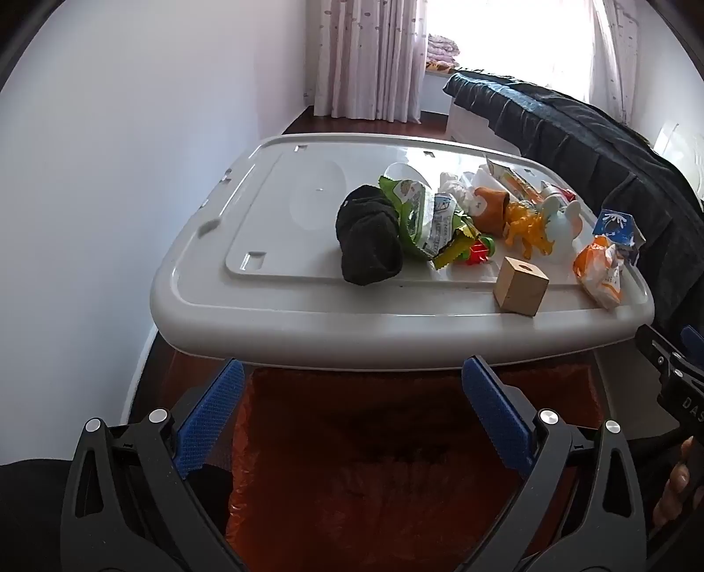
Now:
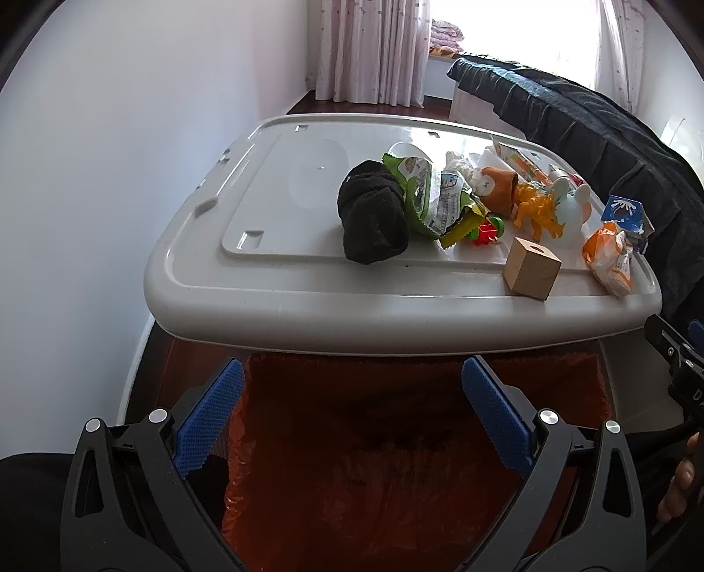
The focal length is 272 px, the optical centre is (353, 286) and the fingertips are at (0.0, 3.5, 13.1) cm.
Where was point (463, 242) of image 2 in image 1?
[456, 262]
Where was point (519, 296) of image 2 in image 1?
[509, 313]
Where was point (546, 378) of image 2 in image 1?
[540, 390]
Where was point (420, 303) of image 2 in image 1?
[415, 321]
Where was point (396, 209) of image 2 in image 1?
[391, 233]
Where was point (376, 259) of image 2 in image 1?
[373, 280]
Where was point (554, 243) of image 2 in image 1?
[544, 260]
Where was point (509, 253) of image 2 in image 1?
[499, 271]
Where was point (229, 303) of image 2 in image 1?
[234, 322]
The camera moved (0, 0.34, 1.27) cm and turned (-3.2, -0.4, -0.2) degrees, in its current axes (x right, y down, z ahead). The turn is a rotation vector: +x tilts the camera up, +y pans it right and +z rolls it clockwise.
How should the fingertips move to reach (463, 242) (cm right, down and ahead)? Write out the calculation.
Match in image 1: (456, 262)
Lens distortion: small
With the camera's turn undone = (456, 262) rotated by (3.2, 0.4, 0.2) degrees = (459, 247)
Parallax in y = 247 - 242 = 5 px, too small to triangulate
Depth ≈ 22.5 cm
Right of the camera ≈ 9.8 cm
Down from the camera ≈ -3.9 cm
Offset = (right, down, depth) - fingertips = (9.8, -3.9, 22.5) - (0.0, 3.5, 13.1) = (9.8, -7.4, 9.4) cm
Between the fingers? no
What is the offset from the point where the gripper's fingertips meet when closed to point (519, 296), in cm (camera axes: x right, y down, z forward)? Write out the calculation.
Match in image 1: (509, 313)
Lens distortion: too large to triangulate
Depth ≈ 18.3 cm
Right of the camera ≈ 12.9 cm
Down from the camera ≈ 0.8 cm
Offset = (right, down, depth) - fingertips = (12.9, 0.8, 18.3) - (0.0, 3.5, 13.1) = (12.9, -2.7, 5.2) cm
Between the fingers? no
